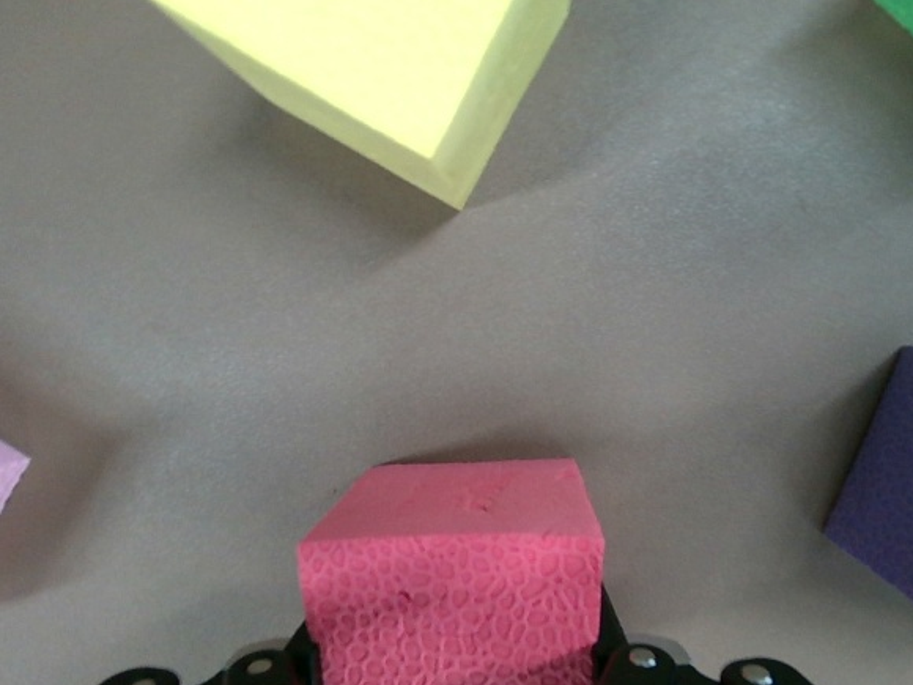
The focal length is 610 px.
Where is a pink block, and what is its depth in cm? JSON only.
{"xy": [452, 573], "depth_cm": 11.8}
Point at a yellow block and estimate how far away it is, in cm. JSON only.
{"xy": [414, 81], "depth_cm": 10.7}
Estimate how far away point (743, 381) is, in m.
0.174
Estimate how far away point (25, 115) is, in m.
0.168
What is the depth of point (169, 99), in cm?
16.7
